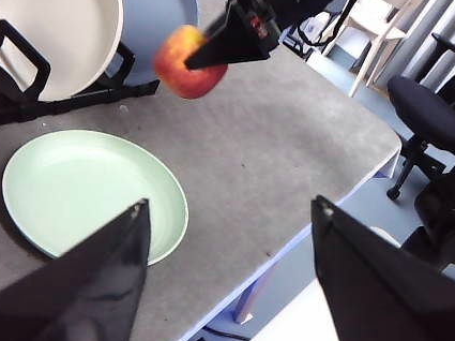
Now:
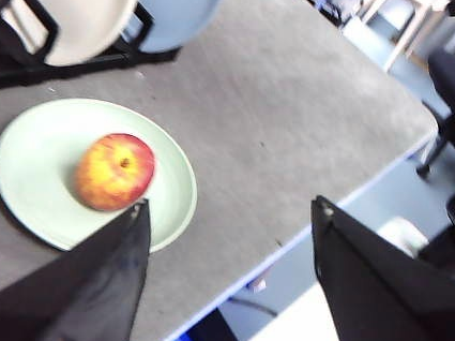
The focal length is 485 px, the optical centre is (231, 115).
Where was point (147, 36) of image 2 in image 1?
[128, 71]
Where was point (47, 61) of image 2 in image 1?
[39, 98]
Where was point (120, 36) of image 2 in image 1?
[104, 73]
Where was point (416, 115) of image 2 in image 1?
[381, 133]
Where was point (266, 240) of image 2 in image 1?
[255, 252]
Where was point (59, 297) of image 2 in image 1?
on the gripper
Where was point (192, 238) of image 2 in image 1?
[187, 252]
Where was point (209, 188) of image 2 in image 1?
[198, 206]
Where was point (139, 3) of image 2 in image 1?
[121, 41]
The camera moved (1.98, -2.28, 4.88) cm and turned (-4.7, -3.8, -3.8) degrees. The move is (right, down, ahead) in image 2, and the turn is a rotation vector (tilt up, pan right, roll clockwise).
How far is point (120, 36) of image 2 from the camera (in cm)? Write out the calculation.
In image 1: (104, 73)
Lens distortion: small
With the camera's turn undone = (104, 73) rotated by (4.7, 3.8, 3.8) degrees = (141, 26)
Parallax in x = 141 - 120 = 21 px
Pixels from centre = 141 - 231 = -90 px
Depth = (focal length * move right - pixels from centre * move ahead) / parallax = (485 * 1.98 - (-90) * 4.88) / 21 = (960.3 - (-439.2)) / 21 = 1399.5 / 21 = 66.6 cm
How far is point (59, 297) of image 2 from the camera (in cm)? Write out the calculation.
In image 1: it moves with the camera, so can't triangulate
Estimated depth: about 8.2 cm
